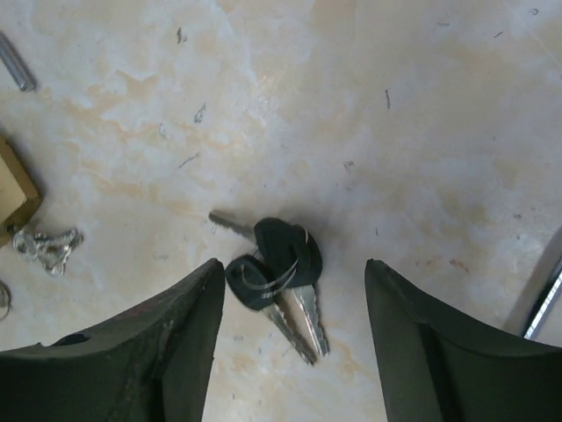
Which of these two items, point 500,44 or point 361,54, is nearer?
point 500,44

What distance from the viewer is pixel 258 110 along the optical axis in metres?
0.17

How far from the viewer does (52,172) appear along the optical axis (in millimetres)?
242

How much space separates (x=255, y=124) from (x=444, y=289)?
0.11 meters

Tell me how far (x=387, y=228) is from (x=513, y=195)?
0.161 feet

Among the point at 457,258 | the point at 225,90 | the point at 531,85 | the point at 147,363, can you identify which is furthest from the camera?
the point at 225,90

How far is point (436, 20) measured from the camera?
0.451ft

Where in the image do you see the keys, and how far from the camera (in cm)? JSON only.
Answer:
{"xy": [280, 258], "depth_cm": 16.2}

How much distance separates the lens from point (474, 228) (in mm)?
143

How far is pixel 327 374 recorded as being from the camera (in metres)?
0.18

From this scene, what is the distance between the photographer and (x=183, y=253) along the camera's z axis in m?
0.21

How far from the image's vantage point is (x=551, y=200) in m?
0.13

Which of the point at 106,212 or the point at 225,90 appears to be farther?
the point at 106,212

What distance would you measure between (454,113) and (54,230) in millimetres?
242

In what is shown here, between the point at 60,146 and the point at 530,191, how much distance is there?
0.813 ft

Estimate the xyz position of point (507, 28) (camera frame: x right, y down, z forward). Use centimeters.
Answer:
(8.0, -6.4, 12.8)

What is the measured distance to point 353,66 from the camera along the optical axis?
0.503 feet

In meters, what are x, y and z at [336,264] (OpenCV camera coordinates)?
(0.026, 0.024, 0.171)
